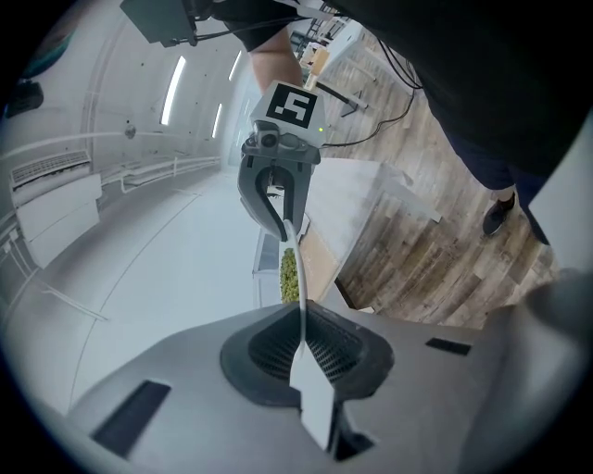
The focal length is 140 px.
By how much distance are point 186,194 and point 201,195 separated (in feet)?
0.981

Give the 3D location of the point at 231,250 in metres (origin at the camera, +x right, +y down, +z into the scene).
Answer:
(-0.768, 0.170, 1.519)

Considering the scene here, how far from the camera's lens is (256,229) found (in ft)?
6.985

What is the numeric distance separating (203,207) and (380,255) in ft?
8.633

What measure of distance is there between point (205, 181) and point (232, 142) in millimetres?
2060

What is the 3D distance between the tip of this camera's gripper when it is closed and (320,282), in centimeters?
53.0

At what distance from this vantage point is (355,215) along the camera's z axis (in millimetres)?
459

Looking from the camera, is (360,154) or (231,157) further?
(231,157)

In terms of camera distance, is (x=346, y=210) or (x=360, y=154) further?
(x=360, y=154)

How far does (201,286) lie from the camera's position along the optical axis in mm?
997

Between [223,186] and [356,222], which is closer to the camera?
[356,222]

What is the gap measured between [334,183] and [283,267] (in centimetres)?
56.1

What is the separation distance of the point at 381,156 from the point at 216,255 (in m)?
2.001

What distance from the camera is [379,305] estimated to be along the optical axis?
1048mm

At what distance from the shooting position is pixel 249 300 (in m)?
1.077

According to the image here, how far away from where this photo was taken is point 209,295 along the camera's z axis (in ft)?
3.167

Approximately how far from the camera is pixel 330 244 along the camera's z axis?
57.8 cm

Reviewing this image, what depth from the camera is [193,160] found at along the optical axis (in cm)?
278.9

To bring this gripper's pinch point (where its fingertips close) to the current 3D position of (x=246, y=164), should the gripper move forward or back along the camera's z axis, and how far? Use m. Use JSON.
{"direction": "forward", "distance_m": 0.048}

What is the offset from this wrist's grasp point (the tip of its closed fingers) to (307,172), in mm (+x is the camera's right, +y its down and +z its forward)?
(5, -140, 72)

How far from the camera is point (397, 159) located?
3.308 ft

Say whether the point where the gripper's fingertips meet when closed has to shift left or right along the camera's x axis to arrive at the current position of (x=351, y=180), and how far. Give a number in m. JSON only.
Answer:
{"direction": "right", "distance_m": 0.196}

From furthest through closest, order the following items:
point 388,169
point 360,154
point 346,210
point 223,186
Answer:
point 223,186 > point 360,154 > point 346,210 > point 388,169

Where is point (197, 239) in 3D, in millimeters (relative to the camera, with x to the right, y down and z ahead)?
(-1181, 42, 1450)

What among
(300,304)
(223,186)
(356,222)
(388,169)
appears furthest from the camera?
(223,186)

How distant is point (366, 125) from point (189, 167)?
12.118ft

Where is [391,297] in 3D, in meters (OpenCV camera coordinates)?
(0.759, 0.503, 0.957)
